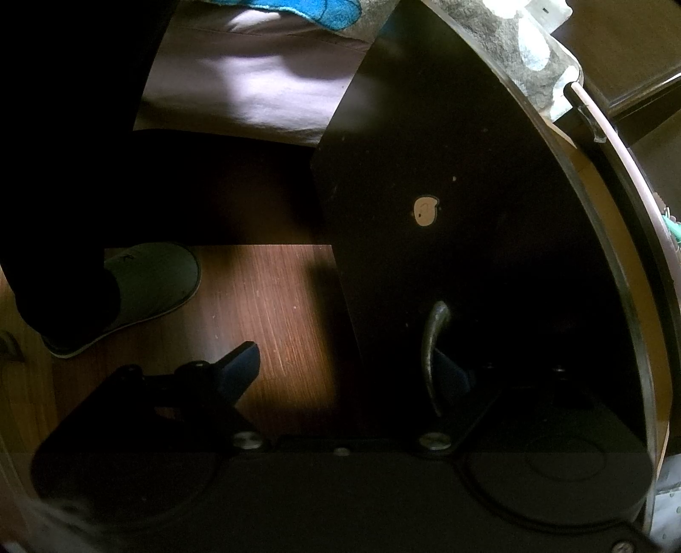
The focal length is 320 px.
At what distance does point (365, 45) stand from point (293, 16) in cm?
8.2

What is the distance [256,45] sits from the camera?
0.216 meters

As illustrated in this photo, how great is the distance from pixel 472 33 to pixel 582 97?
5.81 inches

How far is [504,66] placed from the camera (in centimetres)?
28.9

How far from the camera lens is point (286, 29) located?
0.675ft

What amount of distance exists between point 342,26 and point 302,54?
0.052 meters

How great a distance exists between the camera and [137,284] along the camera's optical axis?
309mm

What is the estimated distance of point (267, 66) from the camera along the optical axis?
243mm

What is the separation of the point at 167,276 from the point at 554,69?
1.962 ft

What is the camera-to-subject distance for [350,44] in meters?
0.240

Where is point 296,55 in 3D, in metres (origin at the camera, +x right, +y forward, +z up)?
(-0.045, 0.239, 0.208)

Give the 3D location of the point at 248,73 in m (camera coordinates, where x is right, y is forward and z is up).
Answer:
(-0.091, 0.242, 0.194)

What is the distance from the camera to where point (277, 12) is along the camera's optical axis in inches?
7.30

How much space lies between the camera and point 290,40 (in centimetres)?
22.0

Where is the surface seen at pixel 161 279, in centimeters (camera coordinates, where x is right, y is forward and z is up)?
(-22.3, 33.9, -0.1)

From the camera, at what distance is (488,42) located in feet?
0.851
